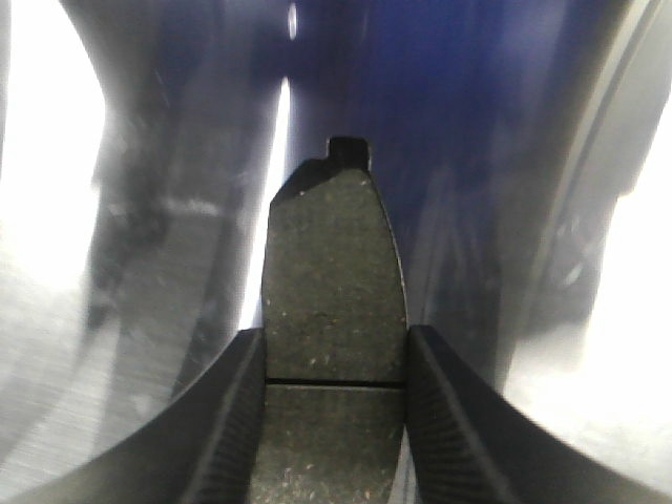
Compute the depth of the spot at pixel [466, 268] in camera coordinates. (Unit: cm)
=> approx. 28.0 cm
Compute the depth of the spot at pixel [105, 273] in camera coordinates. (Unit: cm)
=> approx. 28.8 cm
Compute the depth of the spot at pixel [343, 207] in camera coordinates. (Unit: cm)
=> approx. 12.1 cm
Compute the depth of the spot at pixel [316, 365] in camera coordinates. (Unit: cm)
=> approx. 11.6 cm
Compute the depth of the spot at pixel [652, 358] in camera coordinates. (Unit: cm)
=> approx. 25.6 cm
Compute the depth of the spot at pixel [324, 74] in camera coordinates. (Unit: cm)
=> approx. 20.7 cm
